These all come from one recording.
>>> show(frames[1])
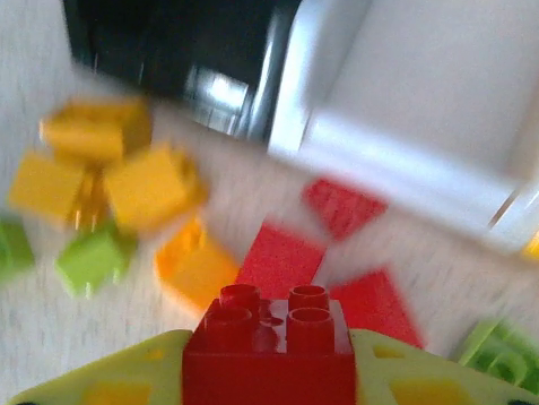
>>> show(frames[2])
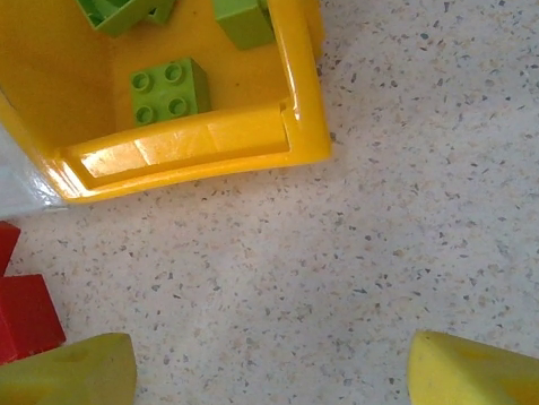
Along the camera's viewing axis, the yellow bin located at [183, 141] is 172 mm out.
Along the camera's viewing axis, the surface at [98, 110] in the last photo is 211 mm out.
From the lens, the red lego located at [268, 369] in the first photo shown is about 77 mm away.
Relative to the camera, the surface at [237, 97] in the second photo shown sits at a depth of 209 mm.
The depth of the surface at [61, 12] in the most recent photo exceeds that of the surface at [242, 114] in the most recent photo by 33 mm.
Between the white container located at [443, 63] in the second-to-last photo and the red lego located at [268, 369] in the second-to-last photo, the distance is 212 mm.
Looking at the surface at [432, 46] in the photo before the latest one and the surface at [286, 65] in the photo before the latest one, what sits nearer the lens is the surface at [286, 65] in the photo before the latest one.
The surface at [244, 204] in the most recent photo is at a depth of 207 mm.
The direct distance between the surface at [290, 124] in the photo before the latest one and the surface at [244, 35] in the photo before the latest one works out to 86 mm.
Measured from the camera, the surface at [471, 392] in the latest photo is 67 mm away.
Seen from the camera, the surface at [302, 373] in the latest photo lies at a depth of 193 mm.
